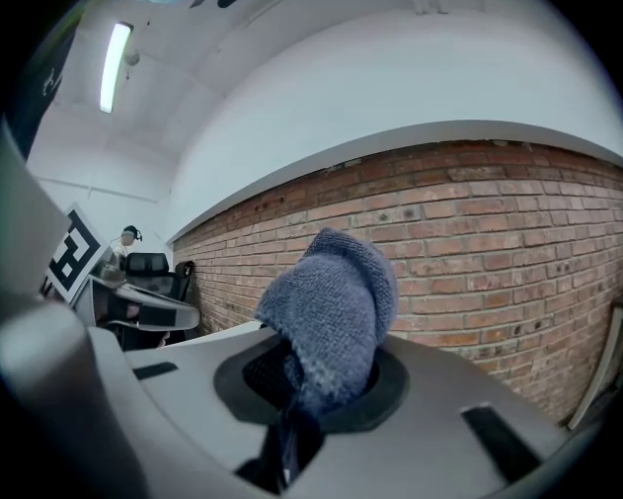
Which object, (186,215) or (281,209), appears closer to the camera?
(281,209)

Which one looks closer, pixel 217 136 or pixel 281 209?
pixel 281 209

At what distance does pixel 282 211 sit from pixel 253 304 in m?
0.533

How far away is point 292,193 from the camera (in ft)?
2.256

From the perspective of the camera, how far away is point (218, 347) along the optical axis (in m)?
0.063

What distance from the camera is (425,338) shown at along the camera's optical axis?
36.5cm

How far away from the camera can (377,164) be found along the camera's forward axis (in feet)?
1.601

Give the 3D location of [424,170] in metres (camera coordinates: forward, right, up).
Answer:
(0.402, 0.387, 0.274)

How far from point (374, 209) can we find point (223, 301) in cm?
110.3

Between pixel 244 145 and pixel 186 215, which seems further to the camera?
pixel 186 215

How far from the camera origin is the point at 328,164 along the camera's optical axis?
53.2cm

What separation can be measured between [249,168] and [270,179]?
0.528 feet

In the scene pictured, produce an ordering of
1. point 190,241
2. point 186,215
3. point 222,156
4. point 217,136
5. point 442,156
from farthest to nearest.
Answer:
point 190,241 → point 186,215 → point 217,136 → point 222,156 → point 442,156

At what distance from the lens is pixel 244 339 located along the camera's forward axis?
74 millimetres

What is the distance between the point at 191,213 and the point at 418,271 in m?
1.639

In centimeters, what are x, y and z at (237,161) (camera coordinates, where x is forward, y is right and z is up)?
(73.5, -42.8, 50.4)

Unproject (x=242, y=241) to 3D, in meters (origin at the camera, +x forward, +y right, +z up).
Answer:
(0.869, -0.425, 0.048)

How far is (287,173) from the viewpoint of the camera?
584 mm

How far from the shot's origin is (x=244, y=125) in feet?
2.508

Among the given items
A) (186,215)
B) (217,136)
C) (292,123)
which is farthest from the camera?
(186,215)

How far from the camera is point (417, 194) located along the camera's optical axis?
1.363ft

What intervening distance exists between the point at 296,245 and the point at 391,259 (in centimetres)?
38.6

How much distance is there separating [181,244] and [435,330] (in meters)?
2.605
